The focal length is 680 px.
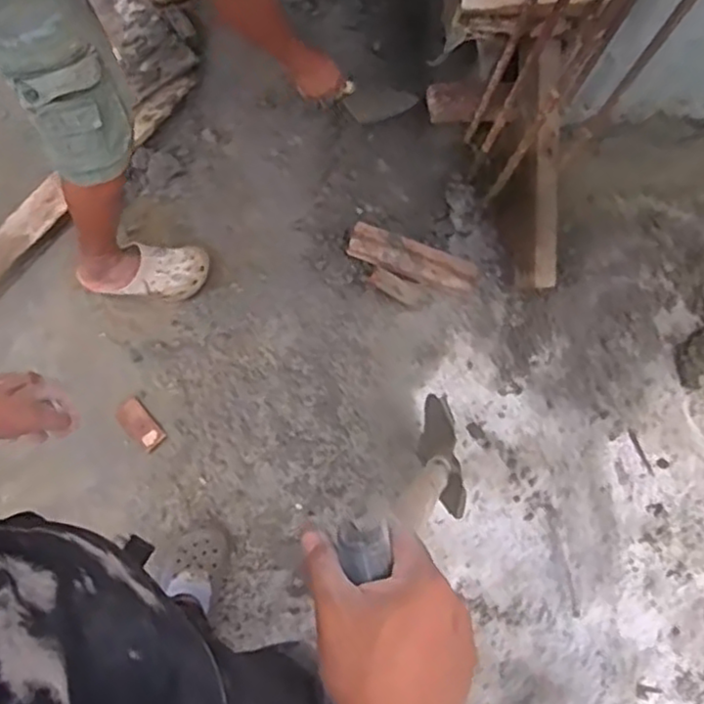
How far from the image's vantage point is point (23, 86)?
3.366 ft

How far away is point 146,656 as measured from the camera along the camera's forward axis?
1.116 feet

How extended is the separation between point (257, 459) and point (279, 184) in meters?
0.62

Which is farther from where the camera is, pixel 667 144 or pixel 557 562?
pixel 667 144

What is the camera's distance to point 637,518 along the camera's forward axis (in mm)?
1406

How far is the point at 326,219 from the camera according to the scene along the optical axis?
4.978 ft

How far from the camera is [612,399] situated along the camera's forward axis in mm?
1463

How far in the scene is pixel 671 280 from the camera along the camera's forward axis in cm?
151.8

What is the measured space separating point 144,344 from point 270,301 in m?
0.29

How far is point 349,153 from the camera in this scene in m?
1.50

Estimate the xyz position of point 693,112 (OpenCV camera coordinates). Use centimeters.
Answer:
(71.2, -50.1, 150.7)

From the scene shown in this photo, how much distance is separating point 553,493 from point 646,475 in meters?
0.19

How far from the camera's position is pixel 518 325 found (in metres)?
1.50

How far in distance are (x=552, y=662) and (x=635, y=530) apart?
308 millimetres

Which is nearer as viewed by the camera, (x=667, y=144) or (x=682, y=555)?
(x=682, y=555)

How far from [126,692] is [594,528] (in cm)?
124.0

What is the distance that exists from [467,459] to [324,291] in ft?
1.53

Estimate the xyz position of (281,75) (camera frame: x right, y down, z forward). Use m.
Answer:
(-0.163, -0.620, 1.533)

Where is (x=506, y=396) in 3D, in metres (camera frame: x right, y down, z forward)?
(0.321, 0.095, 1.466)

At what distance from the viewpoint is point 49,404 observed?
0.65 meters
